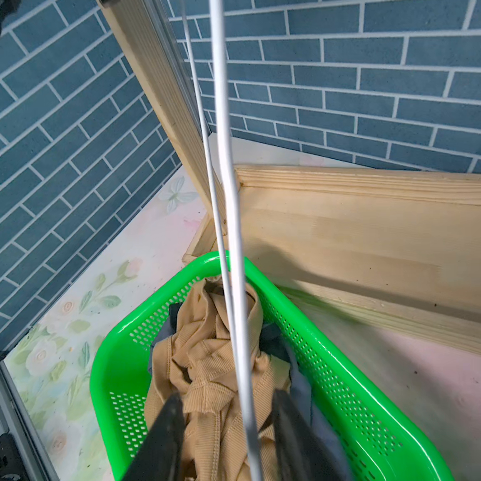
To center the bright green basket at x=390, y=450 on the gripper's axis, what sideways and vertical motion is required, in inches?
right: 6.6; down: 8.3
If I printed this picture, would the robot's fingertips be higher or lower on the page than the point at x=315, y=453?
higher
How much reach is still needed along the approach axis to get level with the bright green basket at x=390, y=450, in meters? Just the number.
0.104
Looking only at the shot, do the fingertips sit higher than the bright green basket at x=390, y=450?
yes
